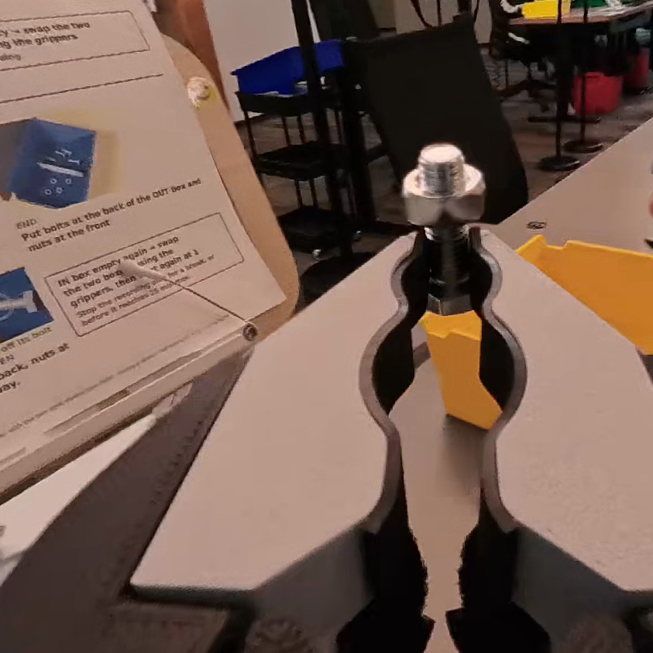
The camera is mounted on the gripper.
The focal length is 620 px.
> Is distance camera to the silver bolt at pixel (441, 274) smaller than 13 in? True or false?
True
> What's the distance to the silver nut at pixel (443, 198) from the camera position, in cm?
Around 12.6 cm
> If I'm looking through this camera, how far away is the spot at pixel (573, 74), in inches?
Around 166.5 in
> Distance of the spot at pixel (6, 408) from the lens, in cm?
Around 38.9 cm
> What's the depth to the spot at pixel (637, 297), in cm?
Around 56.8 cm
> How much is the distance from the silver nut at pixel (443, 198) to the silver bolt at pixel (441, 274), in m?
Around 0.017 m
